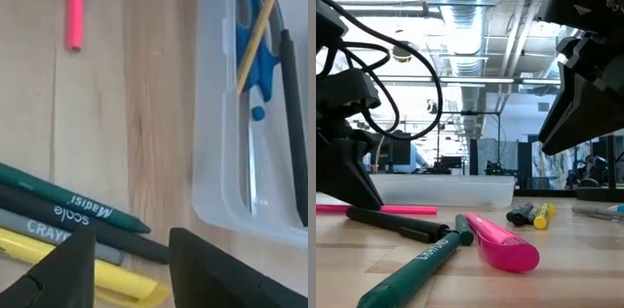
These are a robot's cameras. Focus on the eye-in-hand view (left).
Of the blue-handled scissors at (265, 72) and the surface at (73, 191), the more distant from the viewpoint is the blue-handled scissors at (265, 72).
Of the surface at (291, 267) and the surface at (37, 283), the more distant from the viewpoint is the surface at (291, 267).
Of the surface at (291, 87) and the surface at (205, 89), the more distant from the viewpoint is the surface at (291, 87).
